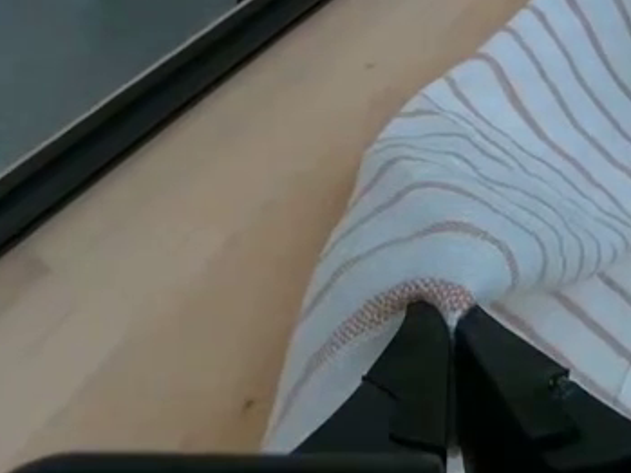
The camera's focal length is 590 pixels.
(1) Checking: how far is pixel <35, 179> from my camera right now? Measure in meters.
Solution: ~0.271 meters
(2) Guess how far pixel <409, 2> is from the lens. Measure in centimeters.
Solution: ~37.4 centimeters
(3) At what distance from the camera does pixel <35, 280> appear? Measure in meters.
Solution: ~0.272 meters
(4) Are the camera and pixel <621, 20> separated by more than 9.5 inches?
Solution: yes
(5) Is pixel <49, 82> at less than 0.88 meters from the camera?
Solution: no
